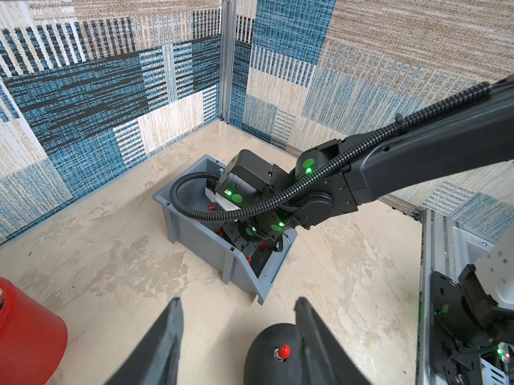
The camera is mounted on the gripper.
(1) How far to the side of the end effector does the black dome seen at (262,366) lie (meters)? Just the number. Count right as positive.
Solution: 0.025
(2) What side-to-side motion aligns the claw with the red cup seen at (19,336) (meters)? Just the number. Use signs: + is right.
Solution: -0.245
(3) In the wrist camera's image, what's the vertical gap between the red cup seen at (19,336) and the gripper's pointing direction (meters)? Just the number. Count up as positive.
Solution: -0.159
